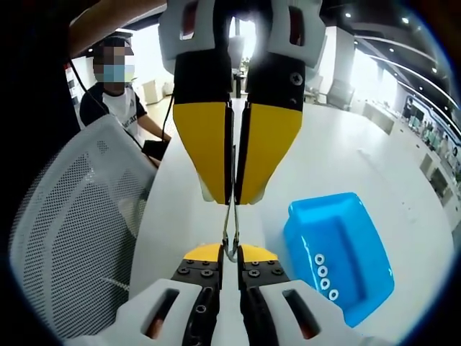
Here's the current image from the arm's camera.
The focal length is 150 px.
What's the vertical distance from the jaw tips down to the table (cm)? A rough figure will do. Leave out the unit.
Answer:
6
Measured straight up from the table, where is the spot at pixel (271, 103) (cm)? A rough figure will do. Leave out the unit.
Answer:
17
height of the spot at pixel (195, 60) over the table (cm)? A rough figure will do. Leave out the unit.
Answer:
19
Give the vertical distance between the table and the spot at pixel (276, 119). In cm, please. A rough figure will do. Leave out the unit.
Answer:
17
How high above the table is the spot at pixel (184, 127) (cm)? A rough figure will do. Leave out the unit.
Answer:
16
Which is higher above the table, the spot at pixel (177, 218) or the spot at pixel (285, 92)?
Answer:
spot at pixel (285, 92)
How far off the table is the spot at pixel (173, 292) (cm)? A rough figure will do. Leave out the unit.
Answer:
11
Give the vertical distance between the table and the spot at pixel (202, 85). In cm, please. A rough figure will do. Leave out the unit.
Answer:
18
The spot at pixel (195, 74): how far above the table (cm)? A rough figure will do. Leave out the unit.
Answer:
18
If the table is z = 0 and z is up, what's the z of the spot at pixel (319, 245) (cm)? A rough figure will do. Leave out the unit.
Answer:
0
